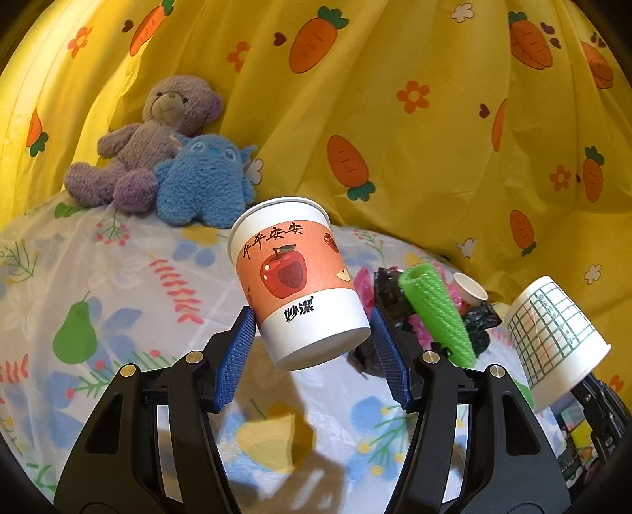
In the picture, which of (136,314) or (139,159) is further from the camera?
(139,159)

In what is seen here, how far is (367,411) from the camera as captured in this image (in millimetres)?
186

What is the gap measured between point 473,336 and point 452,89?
0.458 meters

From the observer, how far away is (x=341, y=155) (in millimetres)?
500

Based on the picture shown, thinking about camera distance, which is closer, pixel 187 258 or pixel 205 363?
pixel 205 363

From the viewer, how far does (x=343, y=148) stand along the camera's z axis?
0.491m

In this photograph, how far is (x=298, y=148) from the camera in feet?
1.331

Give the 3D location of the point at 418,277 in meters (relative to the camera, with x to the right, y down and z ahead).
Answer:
(0.094, 0.023, 0.201)

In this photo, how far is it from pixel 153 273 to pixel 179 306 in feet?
0.217

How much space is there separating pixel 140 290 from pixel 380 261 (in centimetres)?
41.5

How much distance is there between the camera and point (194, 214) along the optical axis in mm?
375

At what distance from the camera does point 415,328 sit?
0.699 feet

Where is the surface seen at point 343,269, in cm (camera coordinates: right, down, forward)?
(1.5, 0.9, 12.0)

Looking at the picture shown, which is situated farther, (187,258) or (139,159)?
(139,159)

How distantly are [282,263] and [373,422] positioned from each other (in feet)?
0.582

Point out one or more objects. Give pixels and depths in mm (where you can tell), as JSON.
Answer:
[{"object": "yellow carrot curtain", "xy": [395, 99], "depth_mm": 432}, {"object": "green foam net", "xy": [434, 312]}]

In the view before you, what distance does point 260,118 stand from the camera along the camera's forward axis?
0.439 m

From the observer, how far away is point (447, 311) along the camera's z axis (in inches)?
7.53
